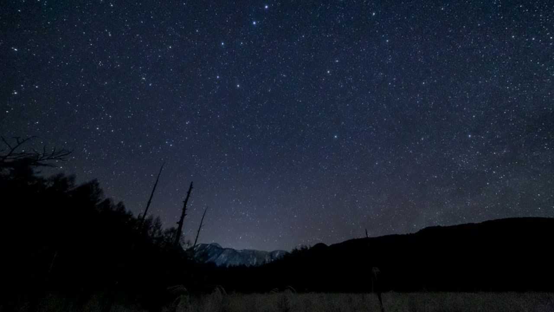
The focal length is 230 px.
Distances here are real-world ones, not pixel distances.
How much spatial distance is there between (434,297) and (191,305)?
9.93 m

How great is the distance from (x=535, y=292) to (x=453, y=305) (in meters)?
11.8

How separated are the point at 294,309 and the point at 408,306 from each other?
3.94 m

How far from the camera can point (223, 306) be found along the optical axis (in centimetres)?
938

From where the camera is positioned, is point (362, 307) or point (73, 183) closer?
point (362, 307)

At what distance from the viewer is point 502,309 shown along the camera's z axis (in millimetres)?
6965

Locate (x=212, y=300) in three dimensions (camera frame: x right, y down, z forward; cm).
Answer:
(-237, 527, 835)

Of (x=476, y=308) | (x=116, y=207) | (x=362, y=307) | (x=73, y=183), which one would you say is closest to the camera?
(x=476, y=308)

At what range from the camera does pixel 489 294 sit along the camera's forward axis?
36.8ft

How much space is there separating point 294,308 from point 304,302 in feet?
5.73

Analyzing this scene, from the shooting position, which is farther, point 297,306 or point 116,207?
point 116,207

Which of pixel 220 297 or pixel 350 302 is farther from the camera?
pixel 350 302

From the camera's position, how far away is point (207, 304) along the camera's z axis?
7.25 meters

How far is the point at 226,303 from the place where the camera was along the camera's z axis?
33.7 feet

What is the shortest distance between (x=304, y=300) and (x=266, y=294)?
21.6 ft

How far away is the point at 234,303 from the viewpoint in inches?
406

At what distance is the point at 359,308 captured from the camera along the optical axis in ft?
26.8

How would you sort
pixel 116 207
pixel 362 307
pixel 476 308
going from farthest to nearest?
pixel 116 207
pixel 362 307
pixel 476 308

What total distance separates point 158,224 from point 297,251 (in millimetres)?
21291

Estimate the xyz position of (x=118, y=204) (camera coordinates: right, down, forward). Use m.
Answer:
(-17.58, 5.40, 25.27)

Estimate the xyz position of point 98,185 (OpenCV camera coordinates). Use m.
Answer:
(-17.99, 2.94, 22.92)

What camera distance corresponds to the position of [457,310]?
23.0 ft

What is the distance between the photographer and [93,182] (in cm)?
2273
